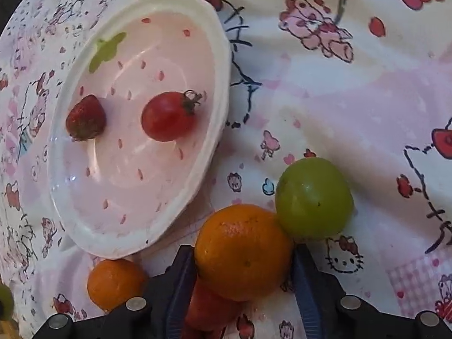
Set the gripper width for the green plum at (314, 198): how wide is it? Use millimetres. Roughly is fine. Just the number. 30
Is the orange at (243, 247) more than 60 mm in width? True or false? false
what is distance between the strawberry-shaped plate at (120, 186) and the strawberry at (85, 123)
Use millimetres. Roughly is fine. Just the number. 62
